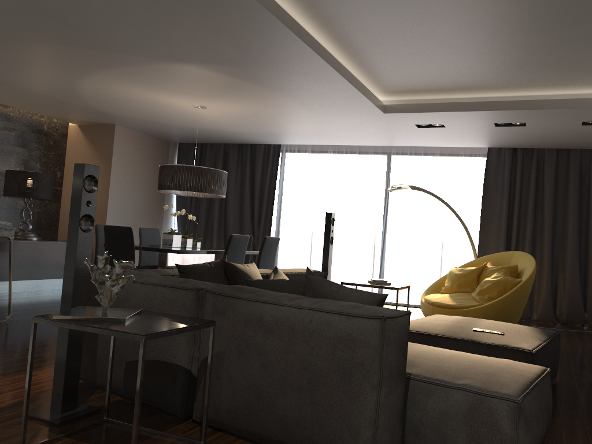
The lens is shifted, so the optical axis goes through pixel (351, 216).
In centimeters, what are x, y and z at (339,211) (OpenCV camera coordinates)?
(-22, -9, 854)

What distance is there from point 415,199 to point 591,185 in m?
2.56

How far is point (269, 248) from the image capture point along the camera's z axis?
616 centimetres

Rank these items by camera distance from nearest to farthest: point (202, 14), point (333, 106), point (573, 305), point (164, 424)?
1. point (164, 424)
2. point (202, 14)
3. point (333, 106)
4. point (573, 305)

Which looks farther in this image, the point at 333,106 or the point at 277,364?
the point at 333,106

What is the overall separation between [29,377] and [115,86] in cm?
429

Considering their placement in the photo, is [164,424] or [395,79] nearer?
[164,424]

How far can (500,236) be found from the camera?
745 cm

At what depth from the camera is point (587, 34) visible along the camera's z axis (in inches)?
154

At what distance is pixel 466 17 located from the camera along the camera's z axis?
3773mm

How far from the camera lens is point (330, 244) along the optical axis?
5.44m

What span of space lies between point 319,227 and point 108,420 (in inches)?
246

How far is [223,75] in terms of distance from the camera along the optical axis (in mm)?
4962

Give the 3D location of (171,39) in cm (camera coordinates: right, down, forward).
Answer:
(-145, -144, 411)

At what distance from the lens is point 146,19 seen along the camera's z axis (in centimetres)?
377

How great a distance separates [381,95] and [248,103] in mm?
1559

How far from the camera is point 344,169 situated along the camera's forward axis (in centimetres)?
860

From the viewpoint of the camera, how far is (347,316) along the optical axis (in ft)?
7.06

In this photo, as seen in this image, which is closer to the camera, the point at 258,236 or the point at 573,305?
the point at 573,305

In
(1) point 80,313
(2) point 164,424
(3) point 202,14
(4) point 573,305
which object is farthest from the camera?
(4) point 573,305

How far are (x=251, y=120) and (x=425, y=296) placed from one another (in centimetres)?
324

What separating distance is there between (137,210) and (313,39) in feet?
17.7

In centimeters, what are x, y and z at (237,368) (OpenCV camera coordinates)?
(-53, 70, 236)
